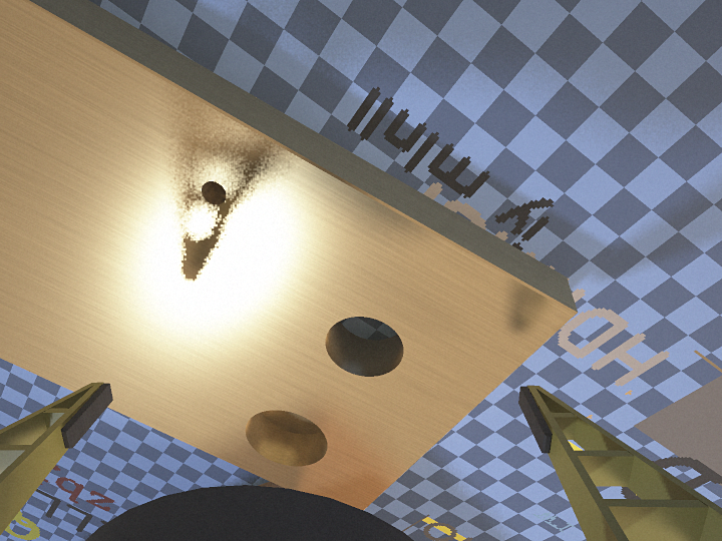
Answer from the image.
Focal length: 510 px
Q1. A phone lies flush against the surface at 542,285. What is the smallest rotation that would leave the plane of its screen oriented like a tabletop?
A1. 90°

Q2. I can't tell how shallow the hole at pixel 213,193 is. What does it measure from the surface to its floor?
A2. 6 mm

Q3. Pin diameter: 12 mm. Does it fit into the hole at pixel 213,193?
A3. no

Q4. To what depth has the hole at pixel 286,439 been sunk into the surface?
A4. 13 mm

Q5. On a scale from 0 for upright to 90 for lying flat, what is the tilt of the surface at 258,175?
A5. 90°

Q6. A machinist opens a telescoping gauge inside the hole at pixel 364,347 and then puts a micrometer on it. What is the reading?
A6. 22 mm

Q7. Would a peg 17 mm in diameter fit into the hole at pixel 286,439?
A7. yes

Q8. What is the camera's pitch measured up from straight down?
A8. 35°

